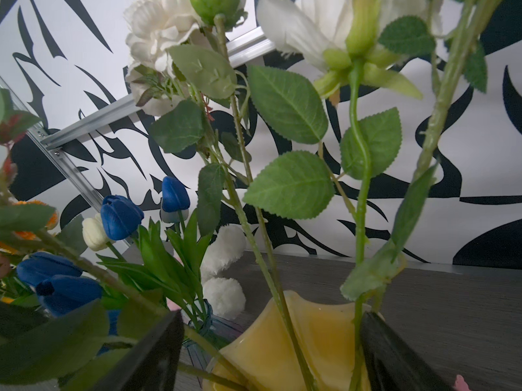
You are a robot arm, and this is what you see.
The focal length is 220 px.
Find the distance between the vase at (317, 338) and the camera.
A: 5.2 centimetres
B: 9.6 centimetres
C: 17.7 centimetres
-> C
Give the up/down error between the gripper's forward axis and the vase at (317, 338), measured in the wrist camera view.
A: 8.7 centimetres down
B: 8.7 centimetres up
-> A
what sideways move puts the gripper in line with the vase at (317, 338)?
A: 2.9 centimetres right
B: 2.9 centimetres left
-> A
